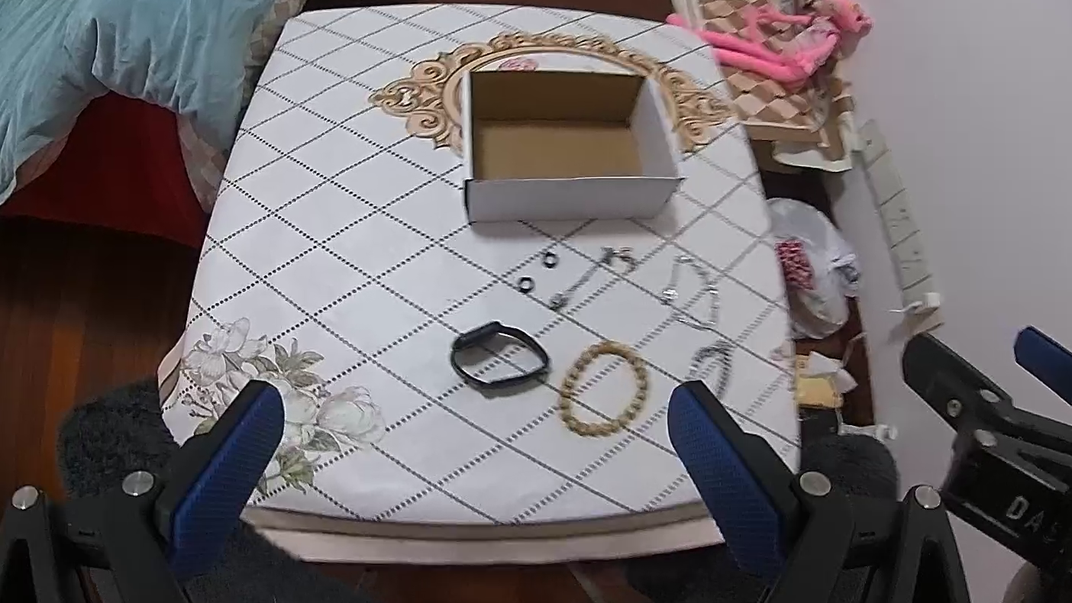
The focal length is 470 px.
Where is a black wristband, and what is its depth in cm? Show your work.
Pixel: (479, 336)
Opposite edges: (454, 369), (537, 342)
Size in the image = √((537 − 454)² + (369 − 342)²) = 87 px
Actual size ≈ 7.0 cm
Distance = focal length × actual size / size in the image = 470 × 7.0 / 87 = 37.8 cm
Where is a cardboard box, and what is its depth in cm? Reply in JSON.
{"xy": [555, 143], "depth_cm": 45.2}
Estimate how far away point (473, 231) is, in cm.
41.3
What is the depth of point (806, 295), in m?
0.691
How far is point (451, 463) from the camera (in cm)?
33.2
